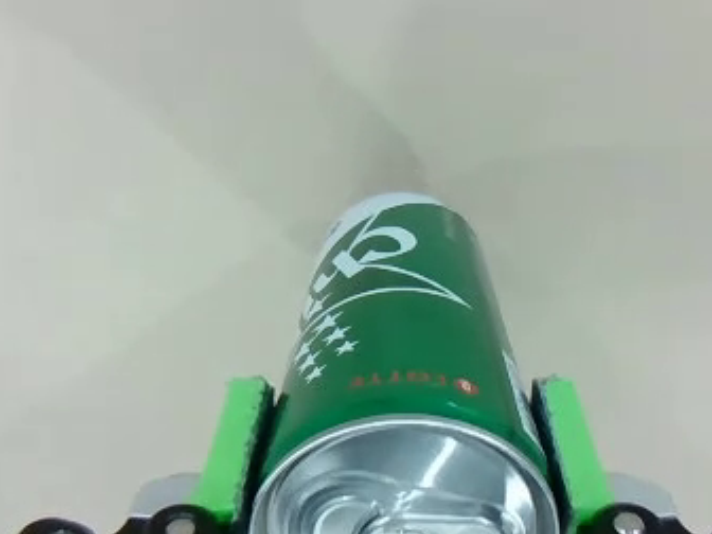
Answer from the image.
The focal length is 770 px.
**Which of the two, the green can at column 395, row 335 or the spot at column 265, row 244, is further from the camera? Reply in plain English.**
Depth comparison of the green can at column 395, row 335 and the spot at column 265, row 244: the farther is the spot at column 265, row 244.

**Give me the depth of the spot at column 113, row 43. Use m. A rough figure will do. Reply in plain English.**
The spot at column 113, row 43 is at a depth of 0.25 meters.

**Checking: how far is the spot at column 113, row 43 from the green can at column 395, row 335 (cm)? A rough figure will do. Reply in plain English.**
A string stretched from the spot at column 113, row 43 to the green can at column 395, row 335 would measure 17 centimeters.

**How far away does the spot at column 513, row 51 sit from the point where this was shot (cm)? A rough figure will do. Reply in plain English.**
The spot at column 513, row 51 appears at a camera distance of 25 centimeters.

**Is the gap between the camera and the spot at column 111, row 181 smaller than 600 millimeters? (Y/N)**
Y

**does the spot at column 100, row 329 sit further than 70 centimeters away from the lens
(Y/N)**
N

